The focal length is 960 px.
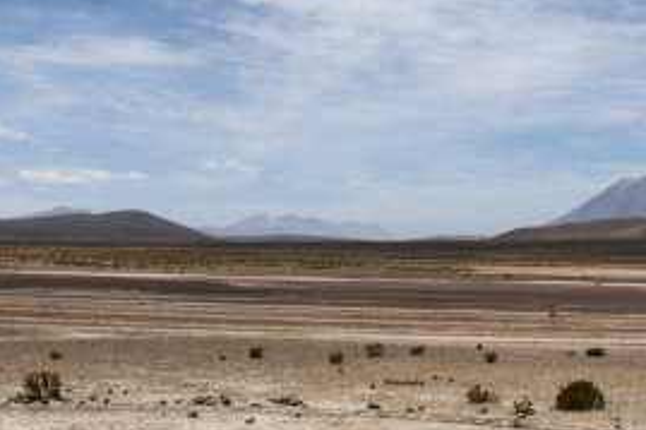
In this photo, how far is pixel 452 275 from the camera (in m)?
74.7

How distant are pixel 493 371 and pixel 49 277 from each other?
150 feet

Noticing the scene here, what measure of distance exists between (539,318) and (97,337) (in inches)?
700

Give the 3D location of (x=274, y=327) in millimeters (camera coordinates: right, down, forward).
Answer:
(-1559, 3807, 32913)

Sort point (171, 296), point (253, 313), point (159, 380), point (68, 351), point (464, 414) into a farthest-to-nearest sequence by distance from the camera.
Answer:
point (171, 296)
point (253, 313)
point (68, 351)
point (159, 380)
point (464, 414)

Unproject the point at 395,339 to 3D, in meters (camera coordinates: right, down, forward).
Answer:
(2.26, 3.85, 29.75)

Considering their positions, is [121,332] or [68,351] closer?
[68,351]

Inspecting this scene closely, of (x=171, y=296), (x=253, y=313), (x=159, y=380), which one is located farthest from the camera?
(x=171, y=296)

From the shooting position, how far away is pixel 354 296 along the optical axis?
49254 mm

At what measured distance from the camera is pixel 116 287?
54684 mm

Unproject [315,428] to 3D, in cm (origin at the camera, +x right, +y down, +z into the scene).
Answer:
(-8, 337, 1540)

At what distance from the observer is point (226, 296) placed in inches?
1910

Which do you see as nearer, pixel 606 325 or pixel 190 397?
pixel 190 397

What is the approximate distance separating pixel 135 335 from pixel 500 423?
16.6m

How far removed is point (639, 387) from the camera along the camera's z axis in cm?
1968

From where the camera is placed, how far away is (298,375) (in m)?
21.6

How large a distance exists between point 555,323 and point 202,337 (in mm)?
14239

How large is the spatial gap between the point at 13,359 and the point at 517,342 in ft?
47.4

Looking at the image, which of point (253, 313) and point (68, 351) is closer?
point (68, 351)

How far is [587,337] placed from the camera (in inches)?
1220

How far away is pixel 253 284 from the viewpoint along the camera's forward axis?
5886 cm

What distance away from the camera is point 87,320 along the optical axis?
1379 inches

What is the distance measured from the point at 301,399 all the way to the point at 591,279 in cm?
5457
